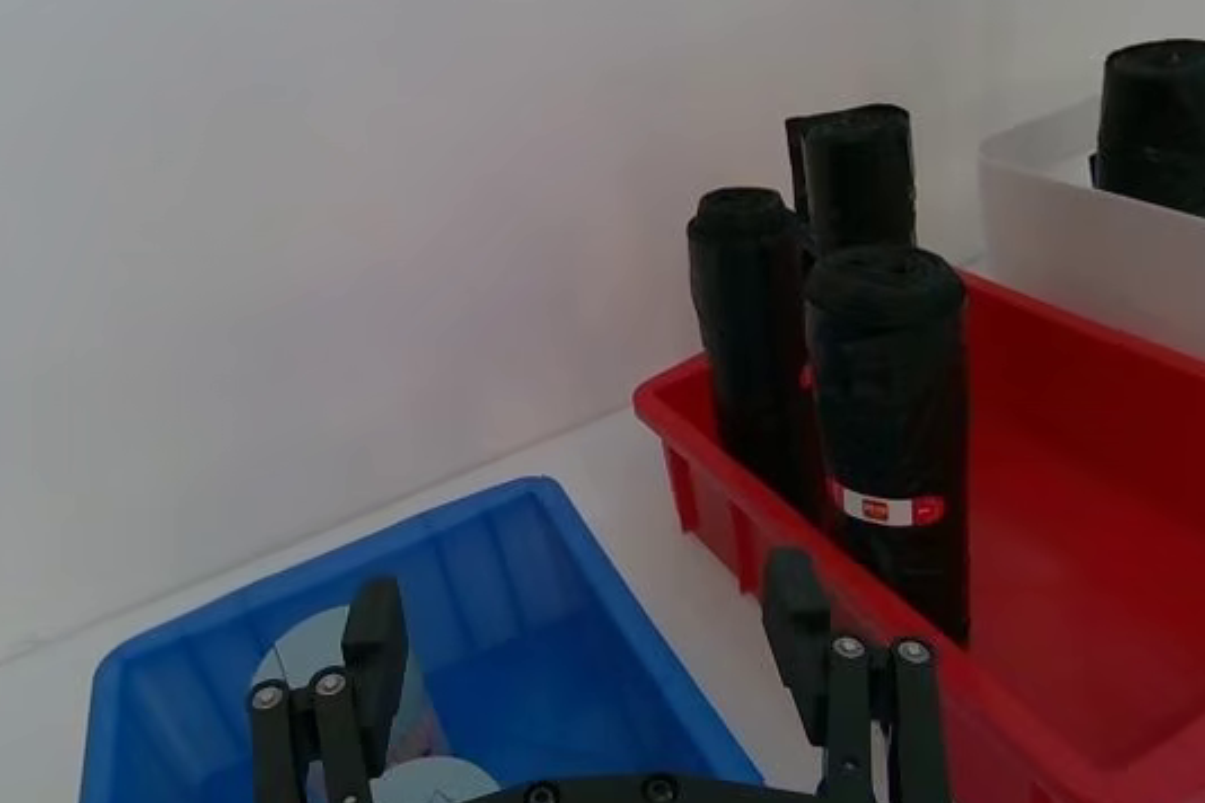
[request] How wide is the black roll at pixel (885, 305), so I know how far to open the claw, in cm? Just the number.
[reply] 4.0
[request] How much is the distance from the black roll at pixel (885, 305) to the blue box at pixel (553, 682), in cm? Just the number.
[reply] 20.2
